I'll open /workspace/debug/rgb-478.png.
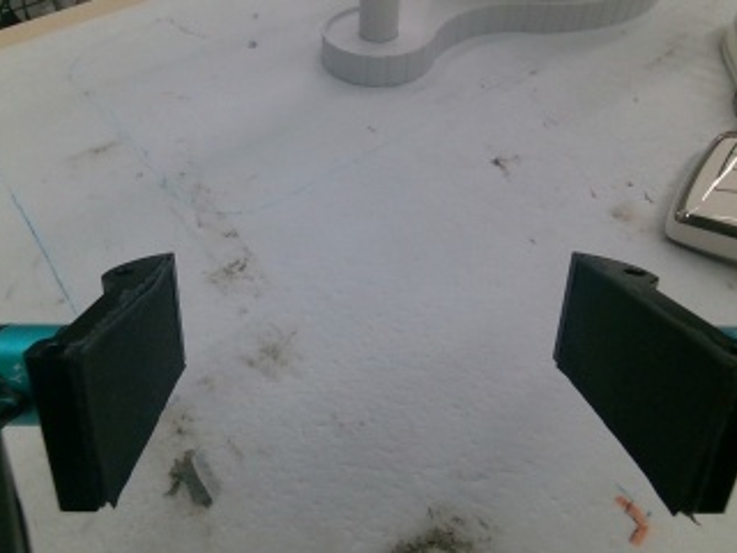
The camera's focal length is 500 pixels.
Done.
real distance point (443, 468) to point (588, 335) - 61 millimetres.
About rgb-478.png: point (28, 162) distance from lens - 212 millimetres.
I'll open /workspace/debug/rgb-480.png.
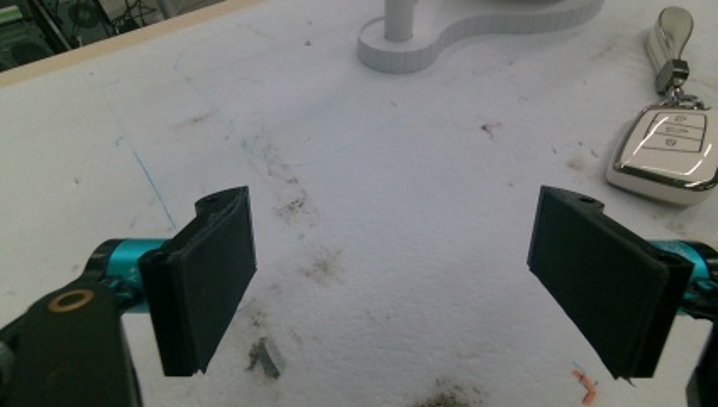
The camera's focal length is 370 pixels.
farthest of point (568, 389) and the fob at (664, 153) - The fob at (664, 153).
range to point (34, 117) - 241 millimetres.
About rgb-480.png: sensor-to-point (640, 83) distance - 237 millimetres.
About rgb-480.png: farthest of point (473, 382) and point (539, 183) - Point (539, 183).
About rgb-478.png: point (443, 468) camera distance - 139 millimetres.
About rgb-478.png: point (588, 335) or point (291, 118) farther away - Point (291, 118).
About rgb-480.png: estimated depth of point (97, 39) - 1278 millimetres.
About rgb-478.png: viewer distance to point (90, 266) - 177 millimetres.
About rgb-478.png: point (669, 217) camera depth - 189 millimetres.
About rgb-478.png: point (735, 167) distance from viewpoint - 194 millimetres.
